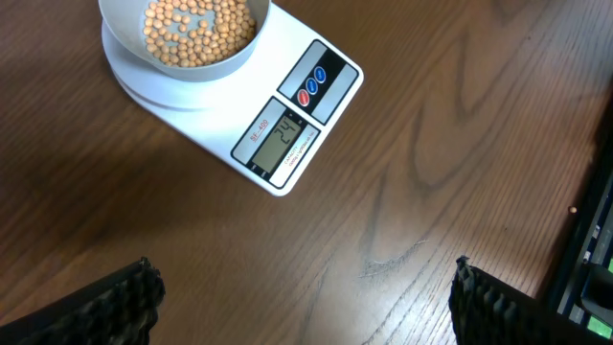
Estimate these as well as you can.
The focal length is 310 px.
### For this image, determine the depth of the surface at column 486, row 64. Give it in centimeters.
approximately 34.8 cm

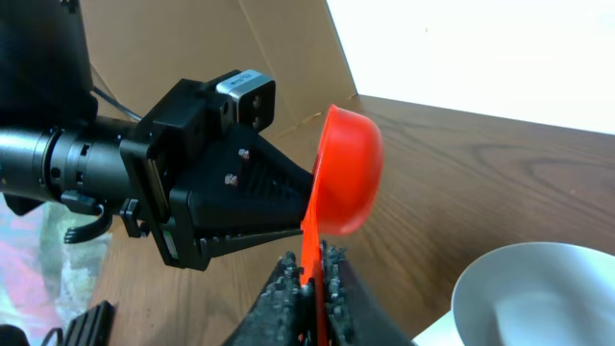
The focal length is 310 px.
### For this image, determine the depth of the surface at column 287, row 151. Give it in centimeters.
approximately 80.2 cm

